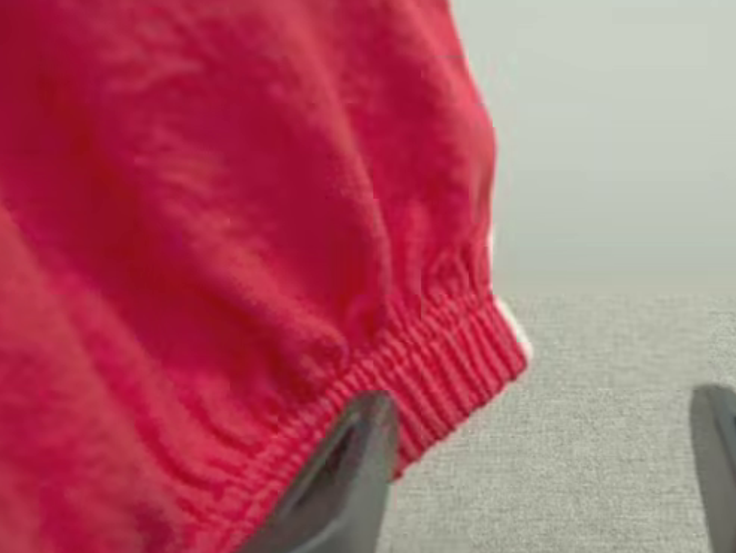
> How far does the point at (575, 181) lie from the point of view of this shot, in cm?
70.8 cm
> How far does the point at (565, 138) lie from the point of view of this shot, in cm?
69.5 cm
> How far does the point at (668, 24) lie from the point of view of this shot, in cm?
63.3 cm
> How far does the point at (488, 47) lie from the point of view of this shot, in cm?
67.9 cm
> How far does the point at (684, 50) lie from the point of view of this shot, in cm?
63.7 cm
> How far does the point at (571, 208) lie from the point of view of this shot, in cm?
71.9 cm
